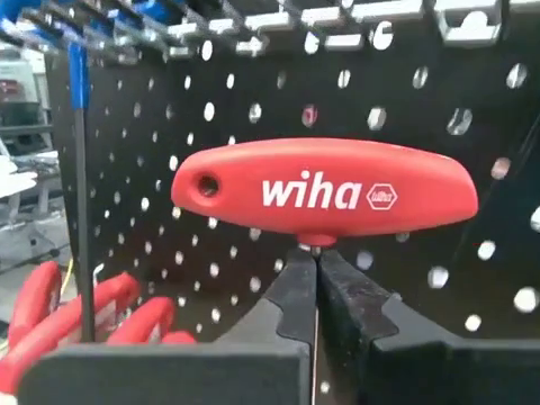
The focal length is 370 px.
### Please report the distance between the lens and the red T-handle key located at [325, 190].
8.9 centimeters

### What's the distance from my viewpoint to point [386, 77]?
10.7 centimeters

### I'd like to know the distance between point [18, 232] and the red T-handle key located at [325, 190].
366.1 centimeters

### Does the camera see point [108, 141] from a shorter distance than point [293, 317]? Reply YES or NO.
NO

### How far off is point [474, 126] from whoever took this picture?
9.8 centimeters

